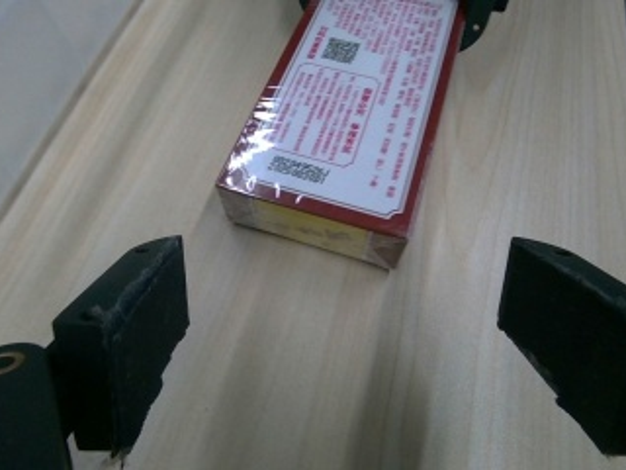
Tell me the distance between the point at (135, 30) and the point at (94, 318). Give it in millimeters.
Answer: 171 mm.
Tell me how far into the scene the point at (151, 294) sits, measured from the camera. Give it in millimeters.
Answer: 76 mm.
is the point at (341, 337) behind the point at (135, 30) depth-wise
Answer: No.
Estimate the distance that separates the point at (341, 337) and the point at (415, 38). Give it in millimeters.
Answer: 110 mm.
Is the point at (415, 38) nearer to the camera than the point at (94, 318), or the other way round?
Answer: The point at (94, 318).
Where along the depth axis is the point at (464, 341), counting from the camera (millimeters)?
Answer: 135 mm.
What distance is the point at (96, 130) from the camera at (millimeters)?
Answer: 162 mm.
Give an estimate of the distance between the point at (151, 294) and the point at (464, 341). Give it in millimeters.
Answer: 100 mm.
